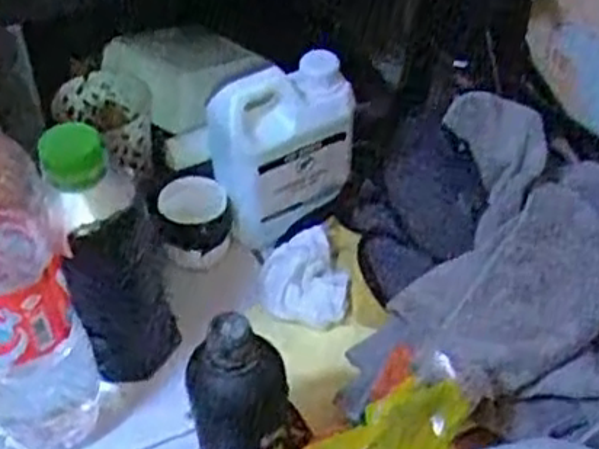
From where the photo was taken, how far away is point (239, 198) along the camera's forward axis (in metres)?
0.80

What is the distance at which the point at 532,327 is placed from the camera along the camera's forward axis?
0.71m

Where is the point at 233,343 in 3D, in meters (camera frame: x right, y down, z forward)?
(-0.042, 0.075, 0.559)

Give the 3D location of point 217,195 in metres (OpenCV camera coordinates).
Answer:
(-0.075, -0.026, 0.807)

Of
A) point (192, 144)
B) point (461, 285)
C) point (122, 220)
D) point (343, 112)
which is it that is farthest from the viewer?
point (192, 144)

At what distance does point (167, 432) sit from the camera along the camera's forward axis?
72.1 centimetres

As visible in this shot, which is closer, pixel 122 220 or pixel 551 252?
pixel 122 220

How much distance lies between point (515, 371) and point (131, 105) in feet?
1.52

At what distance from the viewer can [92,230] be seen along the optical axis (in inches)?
25.08

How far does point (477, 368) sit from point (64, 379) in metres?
0.32

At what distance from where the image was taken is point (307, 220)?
844mm

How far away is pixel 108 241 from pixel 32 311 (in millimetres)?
94

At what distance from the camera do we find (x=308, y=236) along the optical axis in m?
0.80

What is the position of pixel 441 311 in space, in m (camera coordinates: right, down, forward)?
(0.111, 0.069, 0.706)

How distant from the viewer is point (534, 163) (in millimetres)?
800

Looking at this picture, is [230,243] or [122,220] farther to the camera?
[230,243]

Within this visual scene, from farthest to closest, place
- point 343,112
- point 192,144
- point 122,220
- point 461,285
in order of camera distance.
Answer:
point 192,144 → point 343,112 → point 461,285 → point 122,220

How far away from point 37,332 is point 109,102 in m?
0.37

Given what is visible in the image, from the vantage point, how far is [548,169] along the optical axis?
81.0 cm

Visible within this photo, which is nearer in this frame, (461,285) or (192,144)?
(461,285)

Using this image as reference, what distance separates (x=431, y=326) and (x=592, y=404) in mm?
138

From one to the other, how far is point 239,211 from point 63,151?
9.09 inches

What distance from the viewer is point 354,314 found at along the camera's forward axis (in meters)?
0.78
